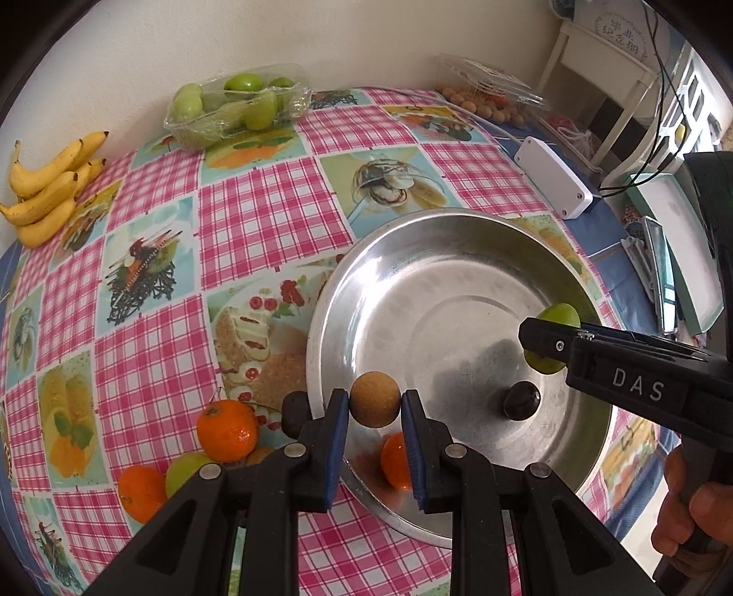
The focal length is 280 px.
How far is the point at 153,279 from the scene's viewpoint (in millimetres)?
184

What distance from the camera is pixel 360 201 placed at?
234mm

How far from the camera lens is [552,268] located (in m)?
0.20

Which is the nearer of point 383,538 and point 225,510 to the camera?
point 225,510

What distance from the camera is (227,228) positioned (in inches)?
8.22

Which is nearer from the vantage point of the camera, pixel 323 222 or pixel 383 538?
pixel 383 538

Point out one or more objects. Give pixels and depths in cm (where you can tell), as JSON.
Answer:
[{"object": "orange", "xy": [395, 461], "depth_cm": 14.0}, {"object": "dark plum", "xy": [521, 400], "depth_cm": 16.2}, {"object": "steel bowl", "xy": [412, 257], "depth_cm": 20.4}, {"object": "white box", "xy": [556, 179], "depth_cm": 25.8}, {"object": "small round brown fruit", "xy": [374, 399], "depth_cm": 11.2}, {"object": "green fruit", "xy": [190, 472]}]

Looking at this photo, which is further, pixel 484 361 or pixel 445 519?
pixel 484 361

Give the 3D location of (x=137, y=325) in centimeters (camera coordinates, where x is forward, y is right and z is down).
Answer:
(16.8, -18.8, 0.1)

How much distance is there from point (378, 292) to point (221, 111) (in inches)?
10.74

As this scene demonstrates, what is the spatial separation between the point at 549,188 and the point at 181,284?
1.342 ft

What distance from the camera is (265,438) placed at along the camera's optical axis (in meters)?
0.16

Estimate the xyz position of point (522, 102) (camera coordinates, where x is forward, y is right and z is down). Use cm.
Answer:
(37.4, 30.4, -44.5)

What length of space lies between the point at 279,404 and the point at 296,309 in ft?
0.22

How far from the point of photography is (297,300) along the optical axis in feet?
0.63

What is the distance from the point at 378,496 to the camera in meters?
0.12

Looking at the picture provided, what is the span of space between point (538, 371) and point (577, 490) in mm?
95

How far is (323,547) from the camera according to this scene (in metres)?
0.13
